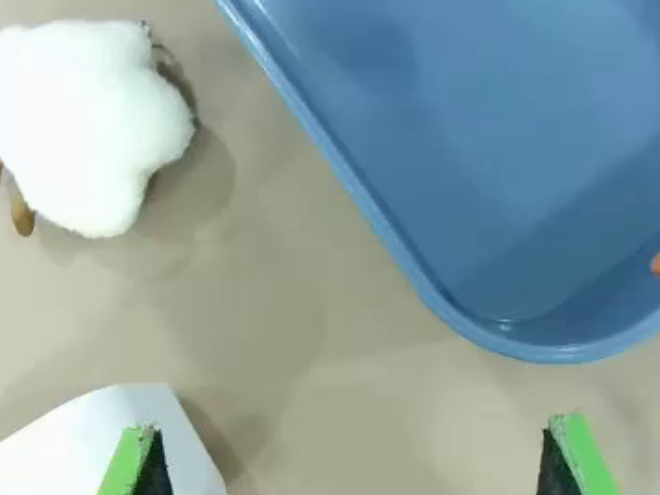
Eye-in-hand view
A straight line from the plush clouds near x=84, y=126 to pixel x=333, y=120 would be 0.092 m long.
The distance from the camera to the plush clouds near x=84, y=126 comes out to 0.229 m.
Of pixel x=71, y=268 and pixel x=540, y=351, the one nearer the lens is pixel x=540, y=351.
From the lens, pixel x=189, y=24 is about 0.271 m away.
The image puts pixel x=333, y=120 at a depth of 0.246 m.
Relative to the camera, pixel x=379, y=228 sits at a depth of 0.150 m.
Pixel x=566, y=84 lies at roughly 0.237 m from the camera.
